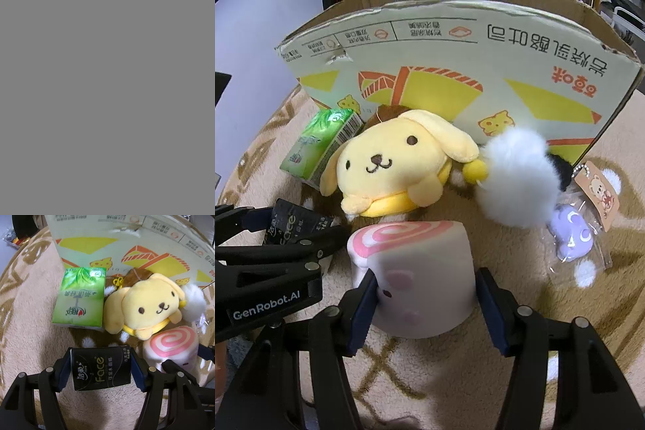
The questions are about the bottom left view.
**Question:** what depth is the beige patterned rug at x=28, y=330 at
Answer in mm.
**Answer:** roughly 116 mm

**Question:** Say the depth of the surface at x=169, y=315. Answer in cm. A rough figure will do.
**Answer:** roughly 11 cm

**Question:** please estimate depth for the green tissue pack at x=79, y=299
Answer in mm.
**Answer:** roughly 99 mm

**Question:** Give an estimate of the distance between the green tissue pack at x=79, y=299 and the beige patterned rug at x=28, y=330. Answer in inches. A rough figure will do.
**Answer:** roughly 4 in

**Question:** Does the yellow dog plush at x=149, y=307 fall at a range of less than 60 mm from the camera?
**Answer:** nope

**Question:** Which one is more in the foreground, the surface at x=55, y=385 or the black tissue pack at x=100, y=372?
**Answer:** the surface at x=55, y=385

